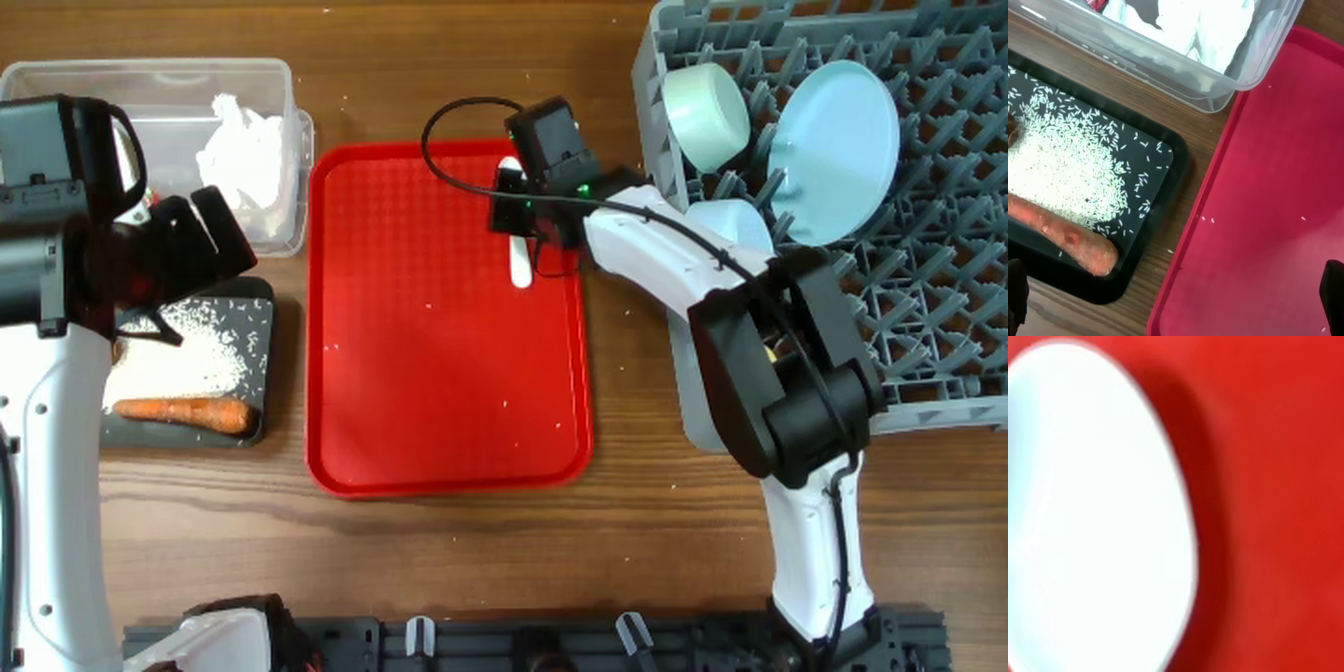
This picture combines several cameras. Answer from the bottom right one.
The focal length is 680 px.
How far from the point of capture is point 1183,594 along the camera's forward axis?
95mm

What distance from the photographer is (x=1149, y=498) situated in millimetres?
96

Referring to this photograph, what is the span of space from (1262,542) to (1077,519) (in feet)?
0.089

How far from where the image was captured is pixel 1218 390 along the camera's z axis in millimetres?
104

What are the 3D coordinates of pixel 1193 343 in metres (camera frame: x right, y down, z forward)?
(0.002, -0.025, 0.106)

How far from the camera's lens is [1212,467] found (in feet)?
0.341

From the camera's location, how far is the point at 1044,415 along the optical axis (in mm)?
99

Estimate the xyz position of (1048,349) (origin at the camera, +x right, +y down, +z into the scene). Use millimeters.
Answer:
(-19, -23, 99)

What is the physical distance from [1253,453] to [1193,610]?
25 millimetres

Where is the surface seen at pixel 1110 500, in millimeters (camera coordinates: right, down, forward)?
(-10, 0, 96)

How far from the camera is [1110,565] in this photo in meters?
0.096

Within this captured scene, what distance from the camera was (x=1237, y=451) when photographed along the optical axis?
0.339ft

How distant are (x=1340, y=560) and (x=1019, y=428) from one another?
0.165 ft

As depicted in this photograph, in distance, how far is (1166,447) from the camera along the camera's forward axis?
0.097 m

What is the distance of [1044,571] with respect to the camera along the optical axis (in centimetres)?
9.8
